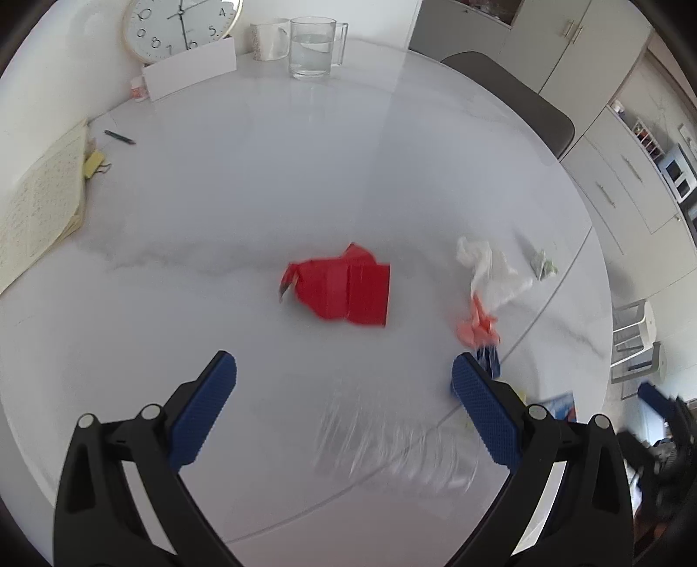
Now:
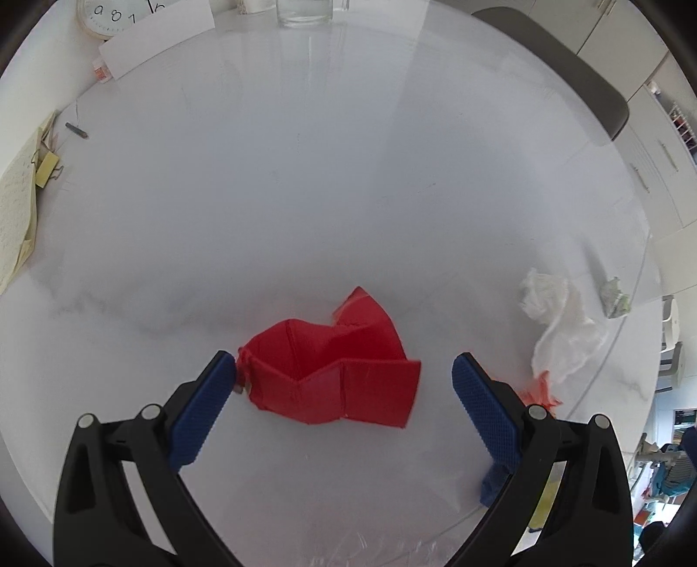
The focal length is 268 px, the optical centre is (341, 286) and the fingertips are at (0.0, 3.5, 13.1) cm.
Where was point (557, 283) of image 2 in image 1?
[481, 243]
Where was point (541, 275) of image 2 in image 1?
[472, 241]
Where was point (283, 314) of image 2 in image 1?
[307, 258]
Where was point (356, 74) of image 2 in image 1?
[347, 115]
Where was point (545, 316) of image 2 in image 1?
[473, 263]
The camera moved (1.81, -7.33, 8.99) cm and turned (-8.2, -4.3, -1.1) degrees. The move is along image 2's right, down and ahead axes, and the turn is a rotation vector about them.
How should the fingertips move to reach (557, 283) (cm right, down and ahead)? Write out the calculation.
Match in image 1: (481, 243)
Lens distortion: too large to triangulate
Depth ≈ 13.6 cm
Right of the camera ≈ 14.6 cm
Down from the camera ≈ -0.2 cm
From the fingertips = (right, down, depth) − fingertips = (14.6, -0.2, 13.6) − (0.0, 3.5, 13.1) = (14.6, -3.7, 0.5) cm
Between the fingers? no
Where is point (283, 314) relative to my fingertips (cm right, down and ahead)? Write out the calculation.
Match in image 1: (307, 258)
Lens distortion: small
With the camera's turn undone = (307, 258) rotated by (8.2, 4.3, 1.1) degrees = (328, 218)
Parallax in y = 218 − 314 = -96 px
Pixels from centre = 218 − 286 = -68 px
Depth = (focal length × move down − pixels from centre × move ahead) ÷ parallax = (268 × (-7.33) − (-68) × 8.99) ÷ (-96) = (-1964.44 − (-611.32)) ÷ (-96) = -1353.12 ÷ (-96) = 14.1 cm
Right of the camera = (x − centre x) × depth ÷ focal length = (283 − 341) × 14.1 ÷ 268 = -3.1 cm
Down from the camera = (y − centre y) × depth ÷ focal length = (314 − 286) × 14.1 ÷ 268 = 1.5 cm
From the fingertips = (right, down, depth) − fingertips = (-3.1, 1.5, 14.1) − (0.0, 3.5, 13.1) = (-3.1, -2.0, 1.0) cm
Between the fingers? no
